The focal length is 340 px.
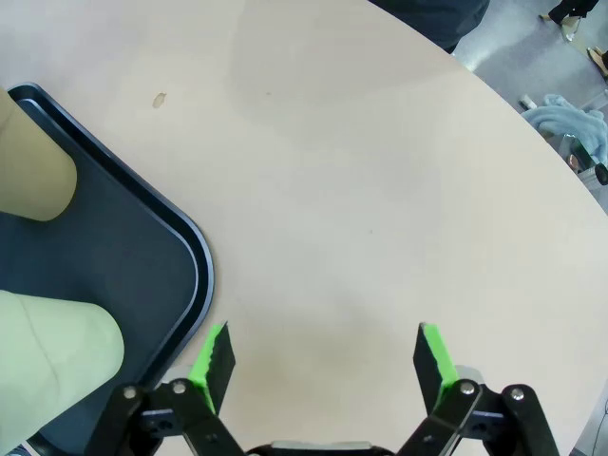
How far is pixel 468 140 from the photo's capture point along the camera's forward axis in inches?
11.64

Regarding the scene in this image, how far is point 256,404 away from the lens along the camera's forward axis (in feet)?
0.783

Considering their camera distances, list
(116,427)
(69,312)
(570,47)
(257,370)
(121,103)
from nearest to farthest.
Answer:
(116,427) < (69,312) < (257,370) < (121,103) < (570,47)

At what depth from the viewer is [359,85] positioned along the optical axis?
0.291m

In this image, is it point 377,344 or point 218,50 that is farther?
point 218,50

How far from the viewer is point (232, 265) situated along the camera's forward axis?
0.832 feet

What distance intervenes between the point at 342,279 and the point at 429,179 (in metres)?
0.119

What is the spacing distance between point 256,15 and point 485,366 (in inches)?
15.96

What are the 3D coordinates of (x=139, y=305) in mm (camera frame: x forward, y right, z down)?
(238, -128, 51)

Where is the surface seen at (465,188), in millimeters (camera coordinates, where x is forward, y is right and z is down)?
(286, 147, -47)

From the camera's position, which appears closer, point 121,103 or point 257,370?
point 257,370

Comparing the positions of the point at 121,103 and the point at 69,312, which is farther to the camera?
the point at 121,103

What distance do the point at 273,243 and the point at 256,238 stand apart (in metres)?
0.013

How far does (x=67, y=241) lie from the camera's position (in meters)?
0.238

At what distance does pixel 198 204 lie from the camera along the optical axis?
258 millimetres

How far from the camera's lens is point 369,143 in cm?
28.2

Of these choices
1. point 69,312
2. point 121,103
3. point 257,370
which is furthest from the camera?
point 121,103

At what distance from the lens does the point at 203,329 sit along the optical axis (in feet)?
0.798

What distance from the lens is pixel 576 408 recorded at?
267mm

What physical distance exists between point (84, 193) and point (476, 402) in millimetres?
301

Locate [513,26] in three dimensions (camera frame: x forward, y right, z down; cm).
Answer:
(151.8, 128.3, -131.6)

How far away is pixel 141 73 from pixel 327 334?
28.9cm

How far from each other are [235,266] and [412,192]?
0.159 metres
